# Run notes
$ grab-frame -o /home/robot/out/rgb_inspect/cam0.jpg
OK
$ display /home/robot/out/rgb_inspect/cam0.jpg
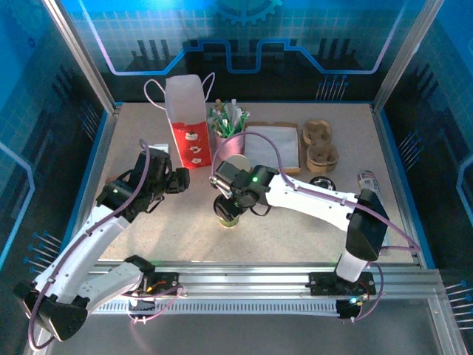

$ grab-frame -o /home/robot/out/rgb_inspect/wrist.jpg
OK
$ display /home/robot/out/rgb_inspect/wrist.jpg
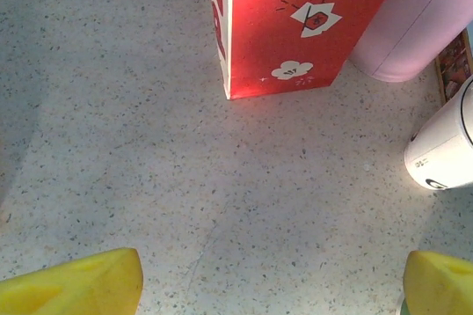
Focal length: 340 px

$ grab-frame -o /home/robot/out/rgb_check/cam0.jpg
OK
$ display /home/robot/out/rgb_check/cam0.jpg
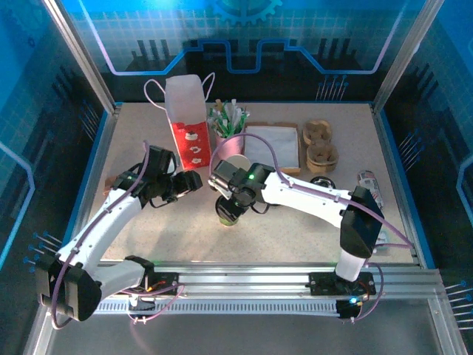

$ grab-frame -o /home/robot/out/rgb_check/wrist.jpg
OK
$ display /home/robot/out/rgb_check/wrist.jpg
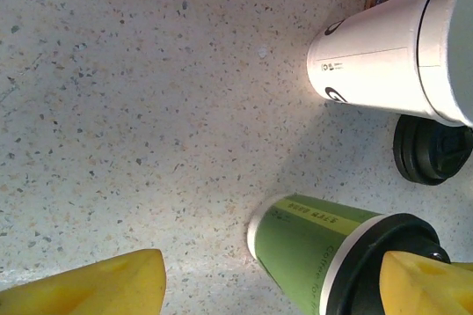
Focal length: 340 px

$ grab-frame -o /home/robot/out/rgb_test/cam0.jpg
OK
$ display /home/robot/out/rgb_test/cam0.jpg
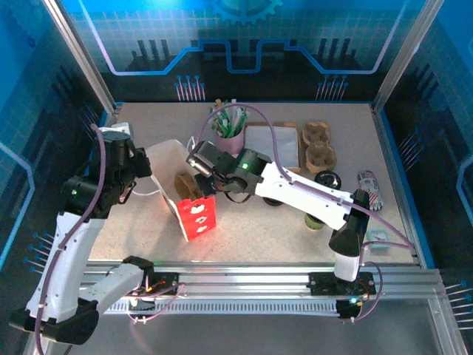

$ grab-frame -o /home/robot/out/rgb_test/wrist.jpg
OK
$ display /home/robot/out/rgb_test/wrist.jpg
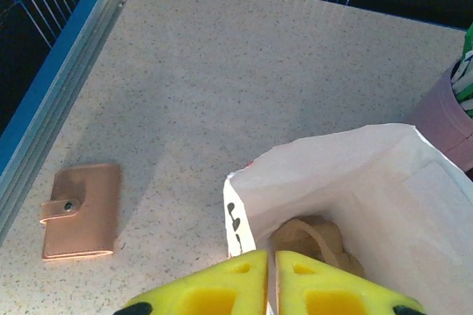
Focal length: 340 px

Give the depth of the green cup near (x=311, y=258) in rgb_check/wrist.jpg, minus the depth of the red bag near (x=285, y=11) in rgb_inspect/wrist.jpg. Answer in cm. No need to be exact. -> -3 centimetres
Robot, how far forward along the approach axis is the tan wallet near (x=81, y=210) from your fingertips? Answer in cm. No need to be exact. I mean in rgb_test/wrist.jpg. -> 24 centimetres
